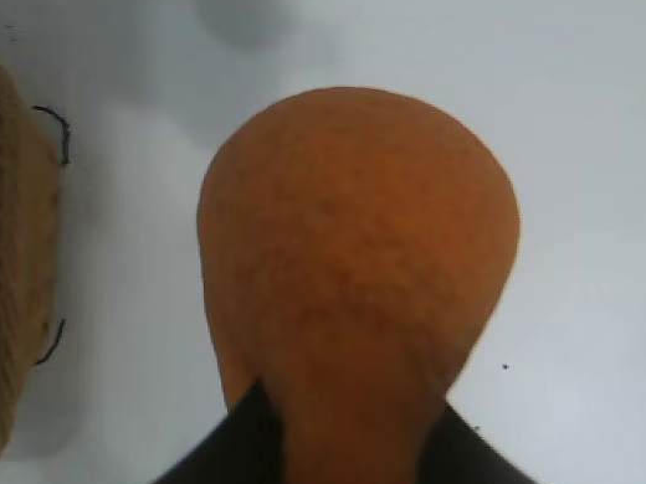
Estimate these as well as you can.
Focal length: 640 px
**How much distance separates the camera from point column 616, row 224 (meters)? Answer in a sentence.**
The camera is separated from point column 616, row 224 by 0.328 meters.

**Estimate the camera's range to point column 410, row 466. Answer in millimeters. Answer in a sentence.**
Point column 410, row 466 sits 77 millimeters from the camera.

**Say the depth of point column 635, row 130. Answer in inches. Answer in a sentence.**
The estimated depth of point column 635, row 130 from the camera is 12.7 inches.

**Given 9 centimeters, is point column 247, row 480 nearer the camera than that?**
yes

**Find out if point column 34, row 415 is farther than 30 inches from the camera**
no

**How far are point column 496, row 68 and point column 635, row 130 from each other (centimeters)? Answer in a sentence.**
Between point column 496, row 68 and point column 635, row 130, the distance is 7.7 centimeters.

